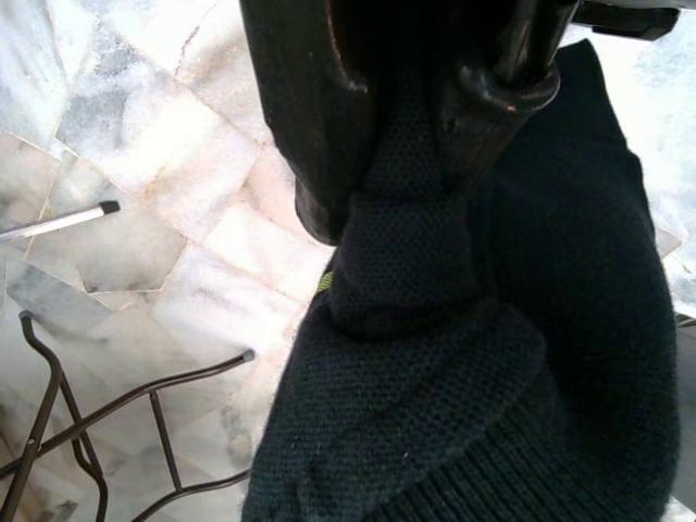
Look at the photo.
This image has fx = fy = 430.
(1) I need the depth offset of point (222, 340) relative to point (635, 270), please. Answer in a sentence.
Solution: Point (222, 340) is farther by 36.3 inches.
